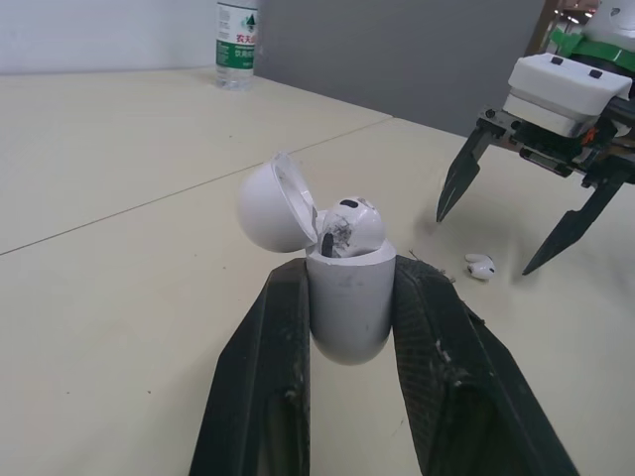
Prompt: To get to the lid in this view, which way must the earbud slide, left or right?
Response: Left.

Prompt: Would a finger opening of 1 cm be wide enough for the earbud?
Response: No.

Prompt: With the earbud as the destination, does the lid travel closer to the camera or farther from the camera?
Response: Farther.

